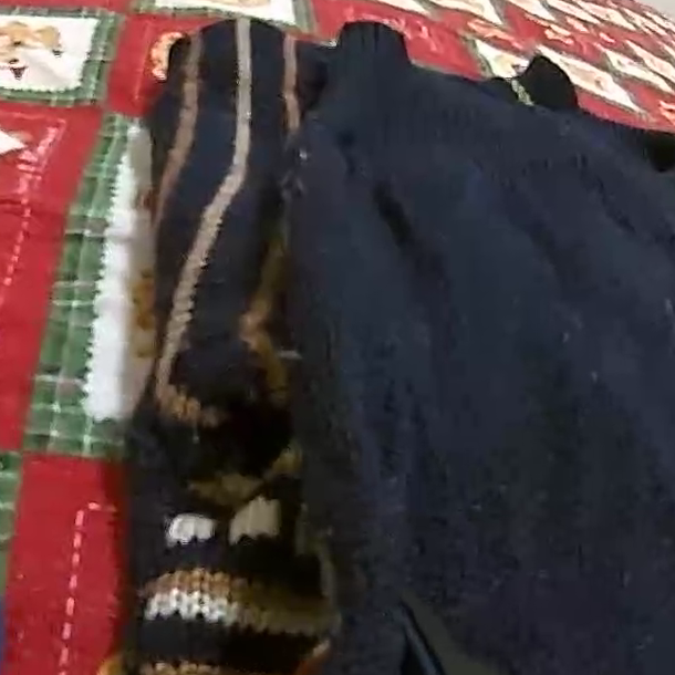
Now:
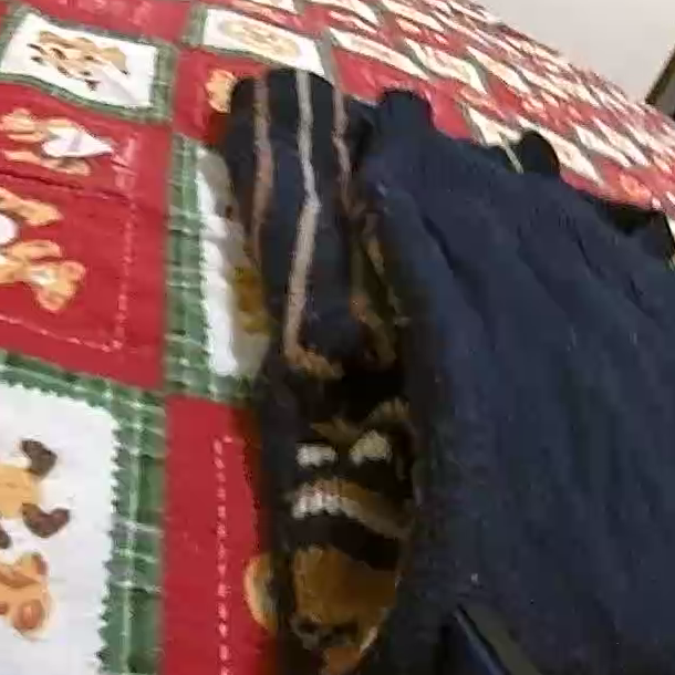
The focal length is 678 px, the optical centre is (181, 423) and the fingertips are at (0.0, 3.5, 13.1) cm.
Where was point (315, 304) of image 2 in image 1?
[198, 326]
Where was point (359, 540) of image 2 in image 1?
[229, 646]
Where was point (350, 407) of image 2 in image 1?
[245, 457]
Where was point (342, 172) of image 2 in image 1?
[289, 133]
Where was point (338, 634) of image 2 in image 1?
out of view
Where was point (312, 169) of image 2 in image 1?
[250, 135]
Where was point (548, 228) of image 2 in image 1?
[554, 176]
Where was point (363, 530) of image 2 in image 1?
[236, 632]
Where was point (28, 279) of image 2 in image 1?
out of view
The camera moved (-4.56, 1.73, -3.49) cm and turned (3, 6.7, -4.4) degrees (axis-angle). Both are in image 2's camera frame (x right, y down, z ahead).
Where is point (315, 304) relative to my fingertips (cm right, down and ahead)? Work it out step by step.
Match in image 1: (198, 326)
Lens distortion: small
With the camera's turn undone = (198, 326) rotated by (-3, -6.7, 4.4) degrees = (125, 360)
Parallax in x = 125 - 315 = -190 px
Pixels from centre = 125 - 181 = -56 px
Depth = (focal length * move right - pixels from centre * move ahead) / parallax = (678 * (-4.56) - (-56) * (-3.49)) / (-190) = (-3091.68 - 195.44) / (-190) = -3287.12 / (-190) = 17.3 cm
Right of the camera = (x - centre x) * depth / focal length = (315 - 181) * 17.3 / 678 = 3.4 cm
Down from the camera = (y - centre y) * depth / focal length = (304 - 423) * 17.3 / 678 = -3.0 cm
Offset = (right, down, depth) - fingertips = (3.4, -3.0, 17.3) - (0.0, 3.5, 13.1) = (3.4, -6.5, 4.2) cm
Between the fingers? no
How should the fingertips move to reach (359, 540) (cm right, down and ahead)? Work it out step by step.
Match in image 1: (229, 646)
Lens distortion: small
With the camera's turn undone = (229, 646) rotated by (-3, -6.7, 4.4) degrees = (131, 686)
Parallax in x = 131 - 359 = -228 px
Pixels from centre = 131 - 181 = -50 px
Depth = (focal length * move right - pixels from centre * move ahead) / parallax = (678 * (-4.56) - (-50) * (-3.49)) / (-228) = (-3091.68 - 174.5) / (-228) = -3266.18 / (-228) = 14.3 cm
Right of the camera ~ 3.9 cm
Down from the camera ~ 2.6 cm
Offset = (right, down, depth) - fingertips = (3.9, 2.6, 14.3) - (0.0, 3.5, 13.1) = (3.9, -0.9, 1.2) cm
Between the fingers? maybe
